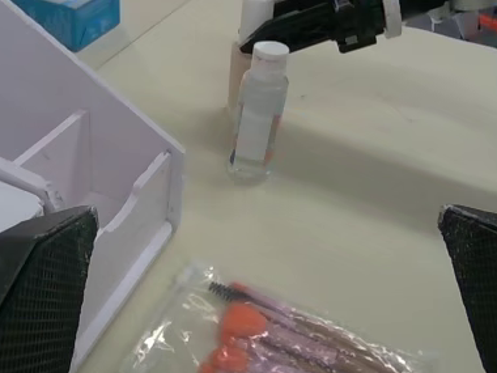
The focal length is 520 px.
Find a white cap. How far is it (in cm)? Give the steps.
Position in the image: (268, 53)
Endpoints: (252, 57), (287, 60)
Apparent size = sqrt((287 - 252)^2 + (60 - 57)^2) = 35 px
True size: about 2.2 cm
Distance = focal length * true size / apparent size = 520 * 2.2 / 35 = 32.7 cm
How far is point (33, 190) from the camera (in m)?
0.174
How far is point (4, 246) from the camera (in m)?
0.074
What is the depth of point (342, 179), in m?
0.390
